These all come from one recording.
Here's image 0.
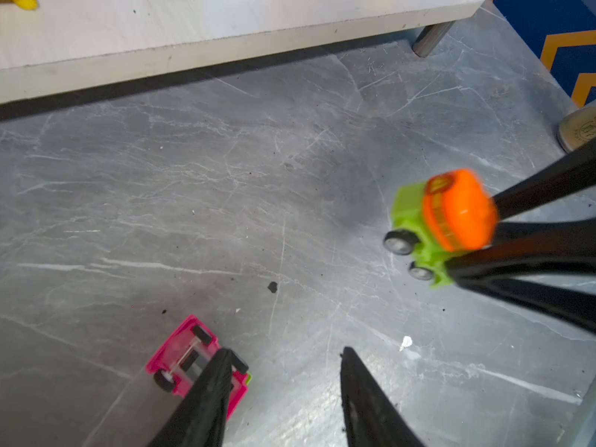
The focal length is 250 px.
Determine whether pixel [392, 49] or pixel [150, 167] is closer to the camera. pixel [150, 167]
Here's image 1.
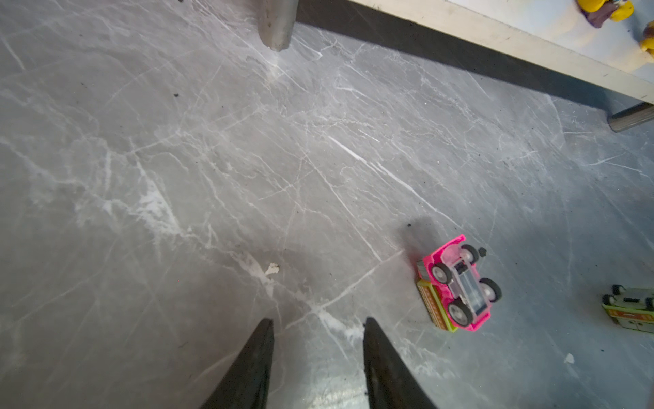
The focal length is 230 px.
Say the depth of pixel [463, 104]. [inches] 8.7 in
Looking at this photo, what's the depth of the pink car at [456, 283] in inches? 5.2 in
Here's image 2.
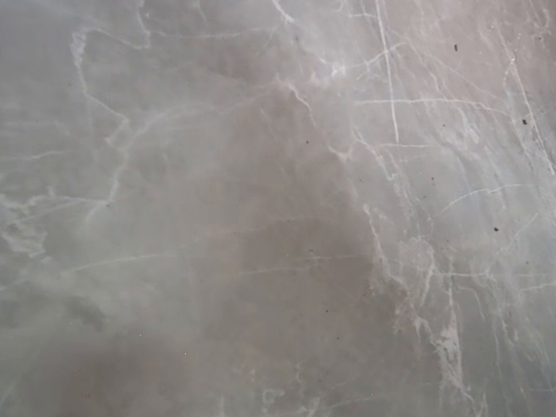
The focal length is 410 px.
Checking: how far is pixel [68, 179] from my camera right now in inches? 5.7 in
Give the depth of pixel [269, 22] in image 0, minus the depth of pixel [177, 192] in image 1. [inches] 1.3 in
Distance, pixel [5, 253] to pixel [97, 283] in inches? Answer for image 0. 2.0 in
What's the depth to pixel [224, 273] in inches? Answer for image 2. 6.0 in
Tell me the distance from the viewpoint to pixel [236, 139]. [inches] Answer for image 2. 6.6 in
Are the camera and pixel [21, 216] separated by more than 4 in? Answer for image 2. yep
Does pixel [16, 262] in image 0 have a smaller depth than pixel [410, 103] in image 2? yep
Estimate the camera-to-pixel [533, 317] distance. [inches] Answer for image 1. 7.2 in
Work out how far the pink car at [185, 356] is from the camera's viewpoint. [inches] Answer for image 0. 4.8 in
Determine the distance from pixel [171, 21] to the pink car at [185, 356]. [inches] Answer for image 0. 6.7 in
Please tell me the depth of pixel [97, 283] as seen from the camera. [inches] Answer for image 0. 5.7 in
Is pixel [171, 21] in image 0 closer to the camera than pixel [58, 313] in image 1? nope
